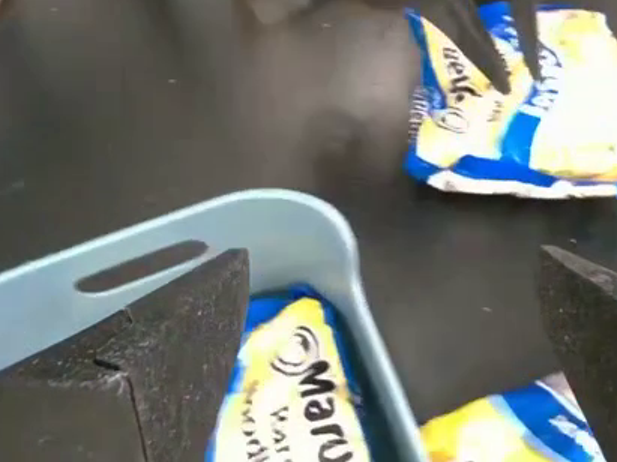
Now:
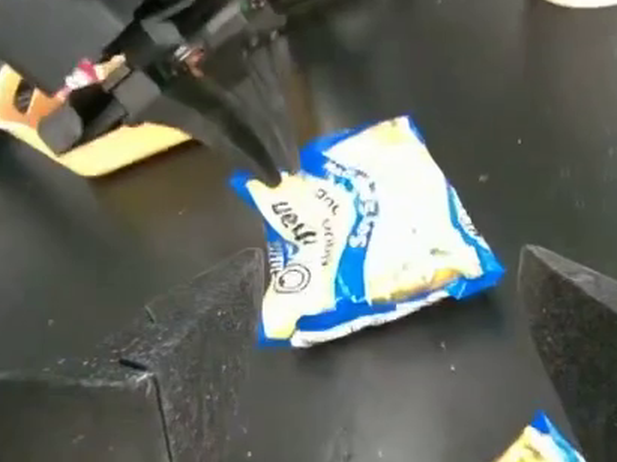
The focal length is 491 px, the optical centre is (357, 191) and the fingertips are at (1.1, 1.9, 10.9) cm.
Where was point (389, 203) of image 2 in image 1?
[571, 87]
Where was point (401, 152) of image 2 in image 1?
[594, 43]
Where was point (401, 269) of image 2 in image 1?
[572, 151]
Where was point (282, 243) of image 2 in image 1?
[437, 91]
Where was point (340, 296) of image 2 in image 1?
[505, 152]
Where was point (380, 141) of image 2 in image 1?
[574, 26]
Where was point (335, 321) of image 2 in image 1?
[488, 175]
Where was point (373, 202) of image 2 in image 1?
[554, 81]
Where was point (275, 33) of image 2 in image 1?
out of view
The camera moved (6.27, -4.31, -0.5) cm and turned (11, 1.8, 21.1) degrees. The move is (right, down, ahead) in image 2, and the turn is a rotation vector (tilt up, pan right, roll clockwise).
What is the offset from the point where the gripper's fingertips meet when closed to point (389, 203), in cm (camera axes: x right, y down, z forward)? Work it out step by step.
Same point in image 1: (571, 87)
Lens distortion: small
With the camera's turn undone = (571, 87) rotated by (-11, -1.8, -21.1) degrees = (514, 118)
Shift in x = 514 - 389 = 125 px
Pixels from centre = 514 - 357 = 157 px
Depth = (focal length * move right - pixels from centre * move ahead) / shift = (491 * 6.27 - 157 * (-0.5)) / 125 = (3078.57 - (-78.5)) / 125 = 3157.07 / 125 = 25.3 cm
Right of the camera = (x - centre x) * depth / focal length = (389 - 357) * 25.3 / 491 = 1.6 cm
Down from the camera = (y - centre y) * depth / focal length = (203 - 191) * 25.3 / 491 = 0.6 cm
From the fingertips = (right, down, depth) - fingertips = (1.6, 0.6, 25.3) - (1.1, 1.9, 10.9) = (0.5, -1.3, 14.4) cm
Between the fingers? no
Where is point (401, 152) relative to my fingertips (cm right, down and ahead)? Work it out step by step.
Same point in image 1: (594, 43)
Lens distortion: small
With the camera's turn undone = (594, 43) rotated by (-11, -1.8, -21.1) degrees = (516, 74)
Shift in x = 516 - 401 = 115 px
Pixels from centre = 516 - 357 = 159 px
Depth = (focal length * move right - pixels from centre * move ahead) / shift = (491 * 6.27 - 159 * (-0.5)) / 115 = (3078.57 - (-79.5)) / 115 = 3158.07 / 115 = 27.5 cm
Right of the camera = (x - centre x) * depth / focal length = (401 - 357) * 27.5 / 491 = 2.5 cm
Down from the camera = (y - centre y) * depth / focal length = (152 - 191) * 27.5 / 491 = -2.2 cm
From the fingertips = (right, down, depth) - fingertips = (2.5, -2.2, 27.5) - (1.1, 1.9, 10.9) = (1.4, -4.1, 16.6) cm
Between the fingers? no
